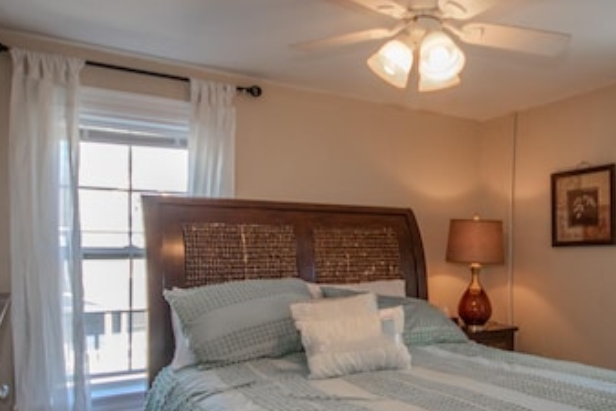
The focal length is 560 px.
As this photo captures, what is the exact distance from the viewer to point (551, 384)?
192 centimetres

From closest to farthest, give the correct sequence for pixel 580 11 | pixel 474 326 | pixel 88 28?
pixel 580 11, pixel 88 28, pixel 474 326

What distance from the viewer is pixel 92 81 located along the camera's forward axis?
3147 mm

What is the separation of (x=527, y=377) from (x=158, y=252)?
75.8 inches

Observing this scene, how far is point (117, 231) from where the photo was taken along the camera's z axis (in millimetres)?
3280

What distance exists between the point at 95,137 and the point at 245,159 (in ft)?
2.55

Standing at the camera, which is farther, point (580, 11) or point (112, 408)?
point (112, 408)

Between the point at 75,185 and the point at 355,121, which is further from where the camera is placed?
the point at 355,121

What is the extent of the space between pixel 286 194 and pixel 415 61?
5.45ft

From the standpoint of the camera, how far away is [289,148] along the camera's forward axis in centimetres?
356

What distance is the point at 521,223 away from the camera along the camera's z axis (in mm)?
3782

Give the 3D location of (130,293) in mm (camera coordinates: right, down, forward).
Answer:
(-940, 488, 3279)

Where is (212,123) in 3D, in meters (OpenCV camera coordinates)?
(-0.50, -0.45, 3.27)

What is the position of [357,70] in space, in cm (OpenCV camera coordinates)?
(30, -77, 323)

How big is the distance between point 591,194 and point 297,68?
1.94 metres

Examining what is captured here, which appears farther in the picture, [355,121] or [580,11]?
[355,121]

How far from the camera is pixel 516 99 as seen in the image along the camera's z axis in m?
3.62

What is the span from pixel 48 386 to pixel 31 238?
0.69 meters

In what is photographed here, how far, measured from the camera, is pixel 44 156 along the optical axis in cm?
294

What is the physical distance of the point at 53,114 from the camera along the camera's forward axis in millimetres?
2978

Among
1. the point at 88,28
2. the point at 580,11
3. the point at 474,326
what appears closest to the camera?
the point at 580,11

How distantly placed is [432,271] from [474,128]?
1163 millimetres

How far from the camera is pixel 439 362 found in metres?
2.40
